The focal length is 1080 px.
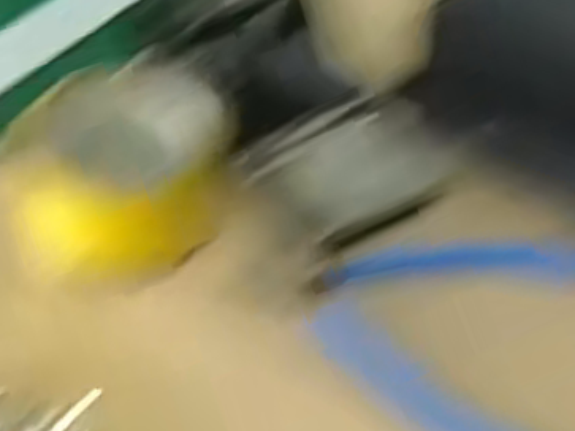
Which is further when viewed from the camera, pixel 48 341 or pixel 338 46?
pixel 338 46

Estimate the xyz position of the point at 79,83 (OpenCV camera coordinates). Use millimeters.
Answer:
(-93, -60, 479)

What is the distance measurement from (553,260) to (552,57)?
0.089m

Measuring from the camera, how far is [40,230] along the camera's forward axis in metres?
0.461

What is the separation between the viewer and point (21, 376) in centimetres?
45.0

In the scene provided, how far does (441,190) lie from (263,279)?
0.284 ft

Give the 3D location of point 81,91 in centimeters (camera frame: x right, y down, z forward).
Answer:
(-9.2, -5.6, 47.9)

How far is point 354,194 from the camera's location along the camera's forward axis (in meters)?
0.496

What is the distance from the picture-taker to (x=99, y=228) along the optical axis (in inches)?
18.48

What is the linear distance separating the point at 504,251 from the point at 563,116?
0.062 meters

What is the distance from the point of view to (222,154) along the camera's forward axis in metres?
0.485

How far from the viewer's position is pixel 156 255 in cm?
47.5

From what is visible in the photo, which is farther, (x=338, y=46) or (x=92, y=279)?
(x=338, y=46)

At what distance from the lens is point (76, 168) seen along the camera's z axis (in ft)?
1.545

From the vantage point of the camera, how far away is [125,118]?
487 millimetres

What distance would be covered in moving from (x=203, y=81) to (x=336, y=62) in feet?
0.209

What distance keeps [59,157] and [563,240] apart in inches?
8.59

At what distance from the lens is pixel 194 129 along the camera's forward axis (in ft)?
1.612

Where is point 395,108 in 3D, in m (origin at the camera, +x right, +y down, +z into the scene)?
(0.048, -0.049, 0.504)
